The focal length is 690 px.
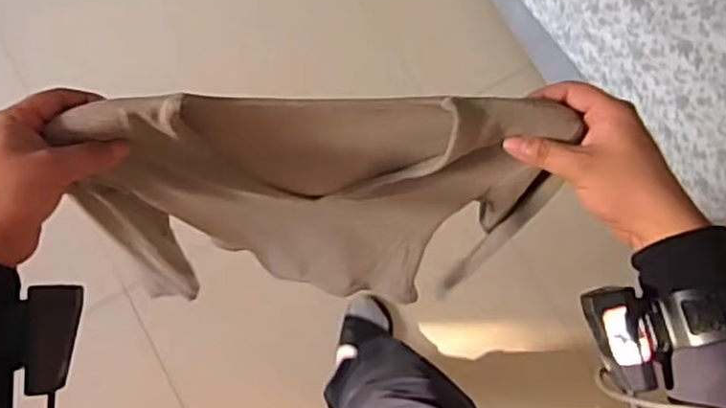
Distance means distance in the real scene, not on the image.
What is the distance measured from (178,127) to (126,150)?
4.3 centimetres

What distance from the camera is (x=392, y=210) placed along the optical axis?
2.209 feet

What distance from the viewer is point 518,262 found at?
4.808 ft

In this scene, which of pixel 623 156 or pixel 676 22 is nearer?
pixel 623 156

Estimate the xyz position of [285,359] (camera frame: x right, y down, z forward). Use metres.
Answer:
(-0.172, 0.345, 1.537)

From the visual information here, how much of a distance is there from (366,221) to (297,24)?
1.262 m

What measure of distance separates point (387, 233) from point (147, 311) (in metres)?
0.887

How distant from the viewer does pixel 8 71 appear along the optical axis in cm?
155.6

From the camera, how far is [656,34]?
116.7 centimetres

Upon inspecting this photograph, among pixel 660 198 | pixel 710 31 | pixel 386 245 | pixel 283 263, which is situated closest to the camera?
pixel 660 198

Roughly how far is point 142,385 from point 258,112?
111.3 centimetres

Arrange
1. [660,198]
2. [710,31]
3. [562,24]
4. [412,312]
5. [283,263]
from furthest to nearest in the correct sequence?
[412,312] > [562,24] > [710,31] > [283,263] > [660,198]

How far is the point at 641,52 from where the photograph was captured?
46.65 inches

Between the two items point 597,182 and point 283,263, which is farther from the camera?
point 283,263

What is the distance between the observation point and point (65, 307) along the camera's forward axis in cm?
44.1

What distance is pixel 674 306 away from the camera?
0.455 m

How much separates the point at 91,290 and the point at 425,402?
1.001 meters

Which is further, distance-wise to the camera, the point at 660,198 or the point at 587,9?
the point at 587,9

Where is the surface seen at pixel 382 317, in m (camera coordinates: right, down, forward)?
(0.039, 0.233, 1.437)

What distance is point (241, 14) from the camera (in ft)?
6.021

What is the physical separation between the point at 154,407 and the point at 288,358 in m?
0.302

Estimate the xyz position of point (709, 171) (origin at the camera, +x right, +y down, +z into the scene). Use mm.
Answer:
(571, -53, 1186)

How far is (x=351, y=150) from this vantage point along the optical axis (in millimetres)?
558
